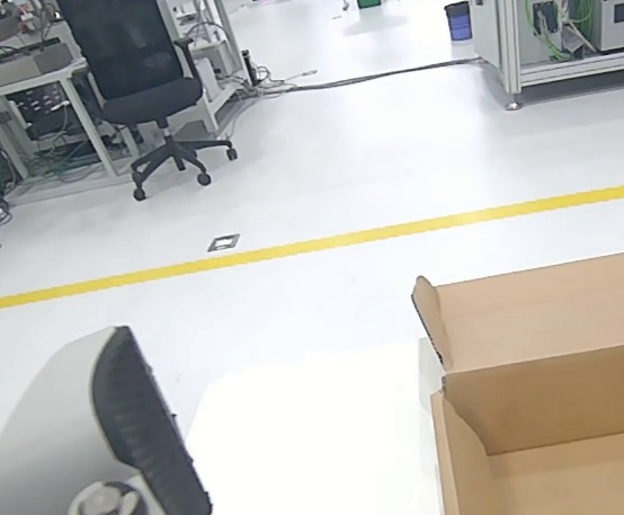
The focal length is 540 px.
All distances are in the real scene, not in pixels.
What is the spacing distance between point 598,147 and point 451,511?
98.90 inches

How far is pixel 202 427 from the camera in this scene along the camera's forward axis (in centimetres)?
45.8

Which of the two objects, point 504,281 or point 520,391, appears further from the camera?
point 504,281

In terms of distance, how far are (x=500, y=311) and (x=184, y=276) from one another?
197.6 centimetres

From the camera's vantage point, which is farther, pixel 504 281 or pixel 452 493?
pixel 504 281

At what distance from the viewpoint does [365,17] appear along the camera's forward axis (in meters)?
5.51

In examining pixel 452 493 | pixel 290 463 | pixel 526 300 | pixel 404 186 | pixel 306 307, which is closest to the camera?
pixel 452 493

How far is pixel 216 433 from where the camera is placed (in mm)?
445

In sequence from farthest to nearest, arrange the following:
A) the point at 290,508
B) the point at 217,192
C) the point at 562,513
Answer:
the point at 217,192
the point at 290,508
the point at 562,513

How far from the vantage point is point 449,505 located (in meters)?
0.24

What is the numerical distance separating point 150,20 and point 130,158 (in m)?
0.91

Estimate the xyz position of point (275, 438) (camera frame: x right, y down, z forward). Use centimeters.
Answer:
(-3.1, 14.3, 42.2)

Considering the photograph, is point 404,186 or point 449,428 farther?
point 404,186

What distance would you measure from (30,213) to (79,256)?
90.0 cm

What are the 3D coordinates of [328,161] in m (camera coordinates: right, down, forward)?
(0.095, -0.503, 3.025)

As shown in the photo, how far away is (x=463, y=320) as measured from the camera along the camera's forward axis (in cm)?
51.0

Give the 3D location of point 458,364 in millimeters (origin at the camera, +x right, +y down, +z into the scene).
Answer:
(98, 71, 349)

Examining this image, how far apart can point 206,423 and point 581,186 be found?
2.08 meters

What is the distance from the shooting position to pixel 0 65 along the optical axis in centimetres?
351.7

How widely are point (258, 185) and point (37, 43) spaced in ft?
5.72

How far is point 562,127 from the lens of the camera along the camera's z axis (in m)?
2.61

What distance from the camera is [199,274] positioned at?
2.33 metres

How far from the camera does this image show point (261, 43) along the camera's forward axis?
17.715ft
